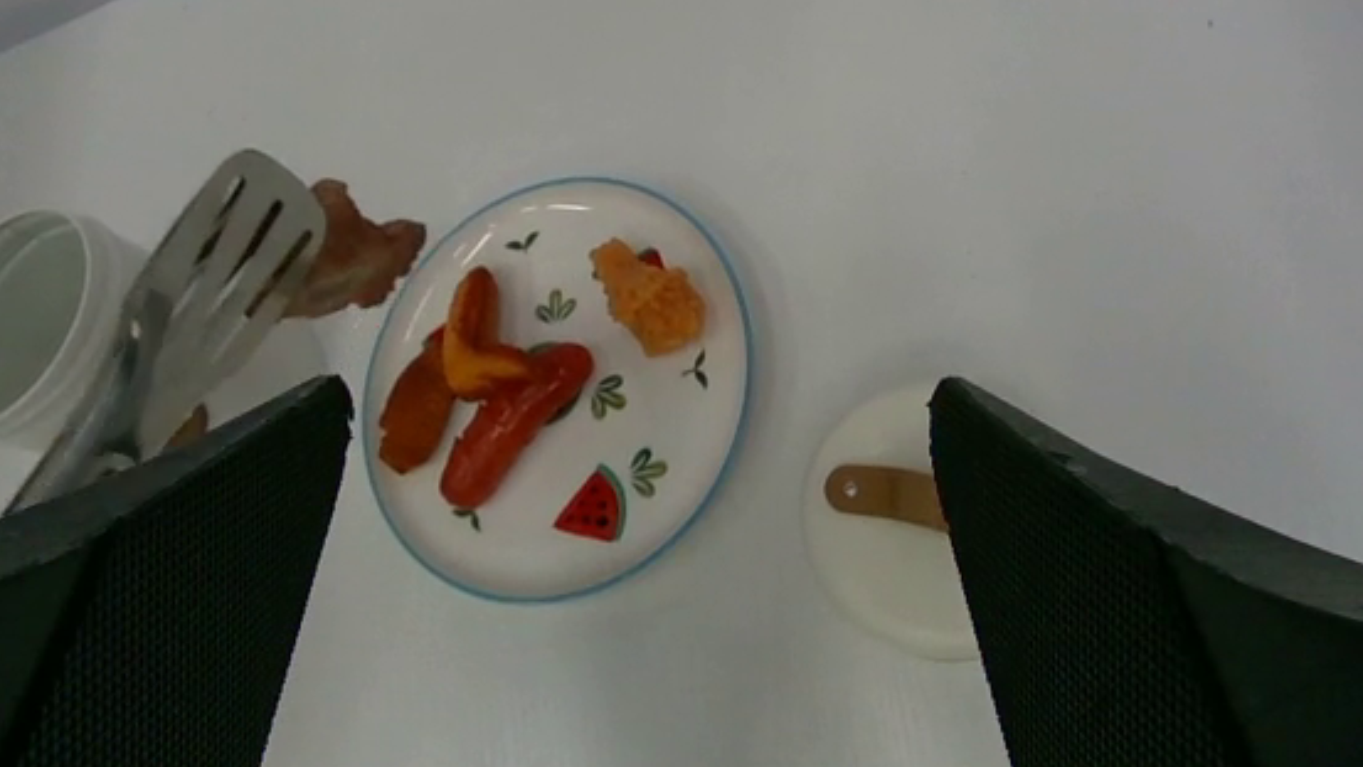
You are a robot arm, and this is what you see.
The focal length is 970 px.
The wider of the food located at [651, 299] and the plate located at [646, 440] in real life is the plate.
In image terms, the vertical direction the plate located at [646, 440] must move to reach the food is up.
